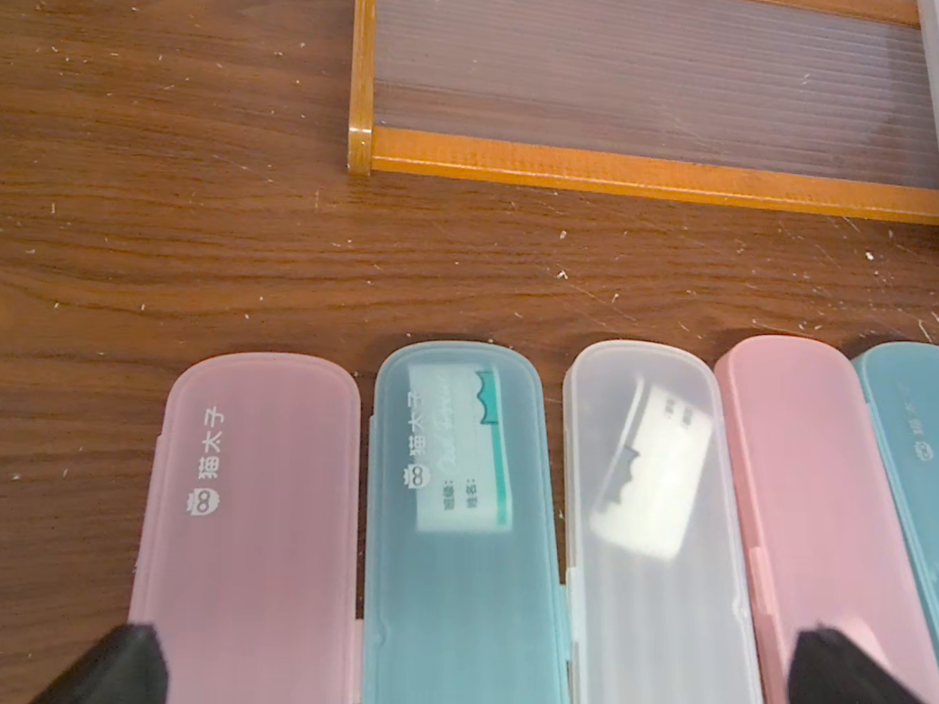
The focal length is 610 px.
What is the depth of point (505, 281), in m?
0.31
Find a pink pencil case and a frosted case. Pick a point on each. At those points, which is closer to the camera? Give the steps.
Pink pencil case: pixel (243, 593), depth ≈ 21.6 cm
Frosted case: pixel (667, 676), depth ≈ 23.8 cm
Comparison: 21.6 < 23.8
Closer: pink pencil case
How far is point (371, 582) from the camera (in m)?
0.23
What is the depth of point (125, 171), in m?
0.29
